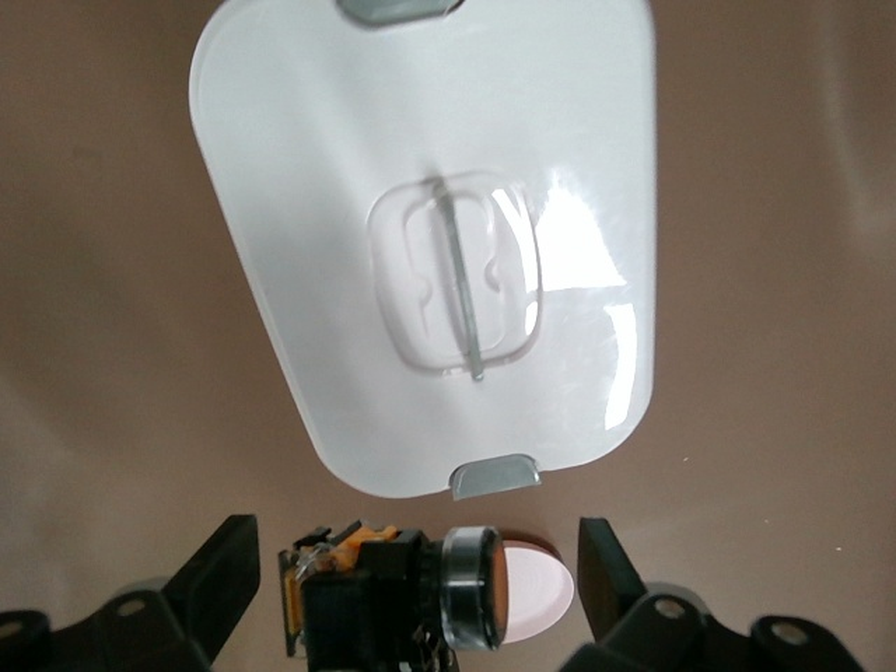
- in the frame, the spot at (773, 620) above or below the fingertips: below
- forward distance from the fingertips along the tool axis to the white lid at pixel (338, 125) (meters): 0.124
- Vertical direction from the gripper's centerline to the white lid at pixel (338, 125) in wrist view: up
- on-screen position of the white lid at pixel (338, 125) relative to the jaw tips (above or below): above
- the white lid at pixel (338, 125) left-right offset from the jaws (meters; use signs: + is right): -0.048
